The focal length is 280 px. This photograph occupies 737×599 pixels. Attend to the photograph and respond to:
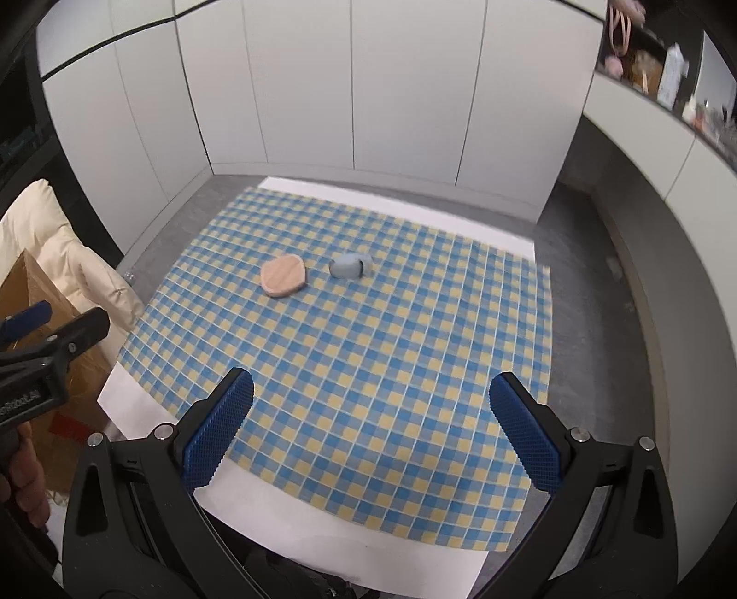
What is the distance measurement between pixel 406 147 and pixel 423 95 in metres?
0.252

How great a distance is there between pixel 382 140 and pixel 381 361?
3.448 ft

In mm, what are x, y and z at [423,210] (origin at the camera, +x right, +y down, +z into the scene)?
(93, -138, 475)

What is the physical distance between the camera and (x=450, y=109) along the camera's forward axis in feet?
2.934

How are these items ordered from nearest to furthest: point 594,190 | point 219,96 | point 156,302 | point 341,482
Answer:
point 341,482 < point 156,302 < point 219,96 < point 594,190

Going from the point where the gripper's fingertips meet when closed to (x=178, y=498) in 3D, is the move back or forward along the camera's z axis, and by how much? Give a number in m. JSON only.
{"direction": "back", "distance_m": 0.090}

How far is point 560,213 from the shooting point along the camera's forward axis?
4.110ft

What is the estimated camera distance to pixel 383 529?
205 mm

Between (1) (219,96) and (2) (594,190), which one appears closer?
(1) (219,96)

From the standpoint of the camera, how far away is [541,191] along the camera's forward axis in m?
1.040

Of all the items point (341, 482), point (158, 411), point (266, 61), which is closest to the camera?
point (341, 482)

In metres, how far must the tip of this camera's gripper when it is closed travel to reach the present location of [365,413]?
0.178

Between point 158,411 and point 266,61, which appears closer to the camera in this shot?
point 158,411

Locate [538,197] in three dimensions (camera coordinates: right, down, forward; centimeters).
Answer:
(76.2, -41.9, 106.9)

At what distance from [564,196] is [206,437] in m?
1.892

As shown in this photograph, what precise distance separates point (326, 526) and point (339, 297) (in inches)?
10.89

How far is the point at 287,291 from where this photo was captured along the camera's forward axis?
1.174 ft

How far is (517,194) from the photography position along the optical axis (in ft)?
3.615

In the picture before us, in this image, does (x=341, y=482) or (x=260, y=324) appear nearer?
(x=341, y=482)

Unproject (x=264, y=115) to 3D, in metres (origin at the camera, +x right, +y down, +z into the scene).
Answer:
(-0.488, -0.815, 1.075)

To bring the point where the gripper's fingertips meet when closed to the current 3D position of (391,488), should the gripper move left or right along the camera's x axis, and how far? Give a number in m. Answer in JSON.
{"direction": "right", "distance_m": 0.021}

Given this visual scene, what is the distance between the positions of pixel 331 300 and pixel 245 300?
12.0 centimetres

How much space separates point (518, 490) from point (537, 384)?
133 mm

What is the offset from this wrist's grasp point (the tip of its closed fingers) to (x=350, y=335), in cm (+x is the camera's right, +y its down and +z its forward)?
(-2.3, 1.8, 20.7)

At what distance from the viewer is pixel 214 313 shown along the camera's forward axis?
1.145ft

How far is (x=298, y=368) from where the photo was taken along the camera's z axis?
0.309 m

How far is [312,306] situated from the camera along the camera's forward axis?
1.178ft
